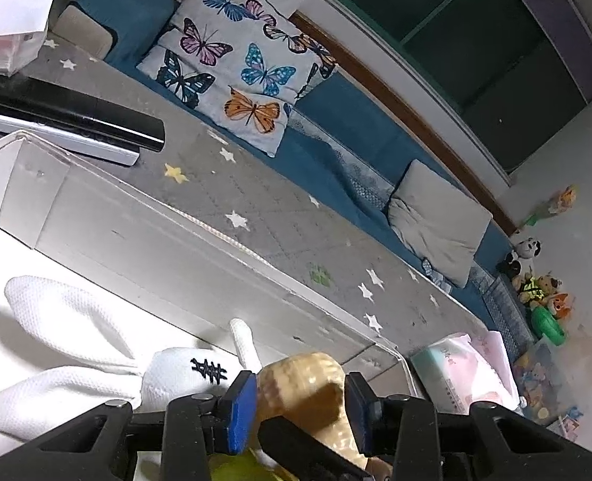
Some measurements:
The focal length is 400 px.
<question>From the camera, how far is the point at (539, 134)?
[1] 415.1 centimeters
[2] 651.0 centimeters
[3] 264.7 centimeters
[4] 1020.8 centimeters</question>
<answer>[3] 264.7 centimeters</answer>
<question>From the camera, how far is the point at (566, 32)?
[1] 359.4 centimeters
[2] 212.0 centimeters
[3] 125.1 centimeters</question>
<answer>[2] 212.0 centimeters</answer>
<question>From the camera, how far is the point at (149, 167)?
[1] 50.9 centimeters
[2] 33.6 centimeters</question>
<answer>[2] 33.6 centimeters</answer>
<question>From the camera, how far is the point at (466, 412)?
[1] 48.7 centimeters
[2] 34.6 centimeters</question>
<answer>[2] 34.6 centimeters</answer>
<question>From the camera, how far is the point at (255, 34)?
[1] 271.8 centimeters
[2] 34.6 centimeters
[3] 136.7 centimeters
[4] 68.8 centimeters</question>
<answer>[3] 136.7 centimeters</answer>
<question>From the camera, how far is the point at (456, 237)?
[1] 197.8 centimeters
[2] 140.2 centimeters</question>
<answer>[1] 197.8 centimeters</answer>
